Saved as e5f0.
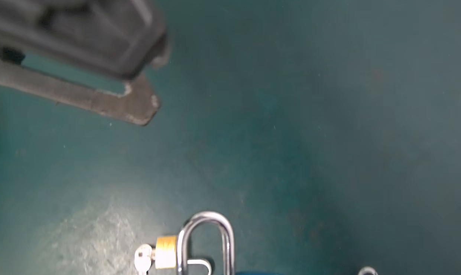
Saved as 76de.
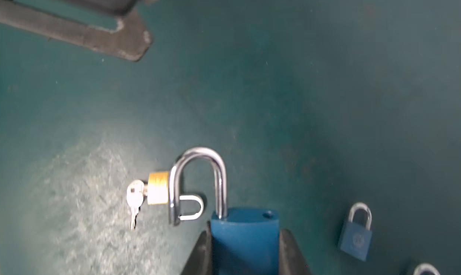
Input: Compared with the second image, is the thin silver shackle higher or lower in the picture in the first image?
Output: lower
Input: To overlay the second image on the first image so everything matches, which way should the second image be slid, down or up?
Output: down
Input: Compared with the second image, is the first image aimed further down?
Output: no
